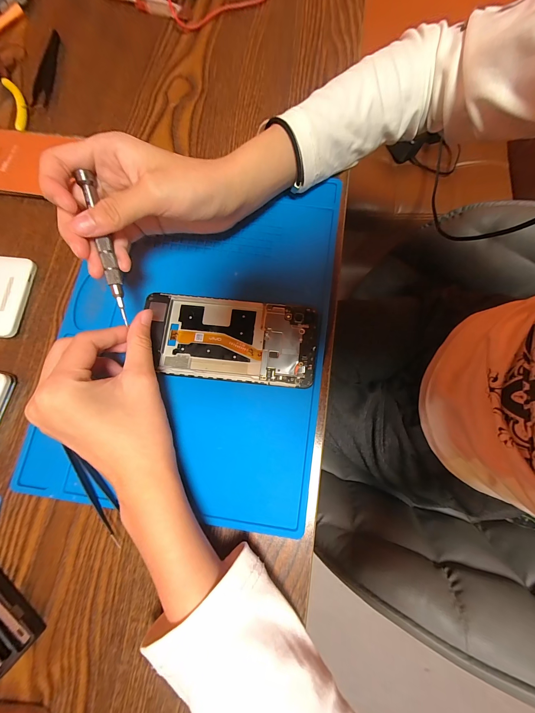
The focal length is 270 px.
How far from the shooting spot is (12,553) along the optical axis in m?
0.201

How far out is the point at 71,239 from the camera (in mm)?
176

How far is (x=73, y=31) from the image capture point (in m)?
0.324

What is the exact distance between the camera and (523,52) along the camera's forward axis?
19.0 centimetres

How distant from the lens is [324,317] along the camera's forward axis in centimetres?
23.5

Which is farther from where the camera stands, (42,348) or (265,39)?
(265,39)

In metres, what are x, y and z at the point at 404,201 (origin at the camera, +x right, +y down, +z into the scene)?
(0.328, -0.371, 0.643)

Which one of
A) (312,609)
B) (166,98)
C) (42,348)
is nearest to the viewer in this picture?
(42,348)

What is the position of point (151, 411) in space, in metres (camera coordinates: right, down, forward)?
(-0.078, 0.037, 0.180)

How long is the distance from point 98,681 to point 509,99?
52.1 centimetres

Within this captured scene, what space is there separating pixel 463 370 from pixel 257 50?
0.462 meters

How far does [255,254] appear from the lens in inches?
9.86

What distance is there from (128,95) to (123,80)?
3.0 centimetres

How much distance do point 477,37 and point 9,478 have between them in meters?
0.504

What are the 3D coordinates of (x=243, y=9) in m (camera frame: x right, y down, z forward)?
(-0.029, -0.418, 0.323)

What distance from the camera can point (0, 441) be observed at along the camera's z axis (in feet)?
0.718

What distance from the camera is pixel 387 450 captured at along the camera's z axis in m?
0.417

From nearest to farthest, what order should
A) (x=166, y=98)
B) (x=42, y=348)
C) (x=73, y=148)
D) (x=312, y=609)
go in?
(x=73, y=148), (x=42, y=348), (x=166, y=98), (x=312, y=609)

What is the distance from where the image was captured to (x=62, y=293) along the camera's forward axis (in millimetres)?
245

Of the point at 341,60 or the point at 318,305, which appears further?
the point at 341,60

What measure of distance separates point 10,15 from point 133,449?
0.530 m

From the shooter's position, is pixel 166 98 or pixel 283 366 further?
pixel 166 98

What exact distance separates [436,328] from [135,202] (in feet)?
1.424
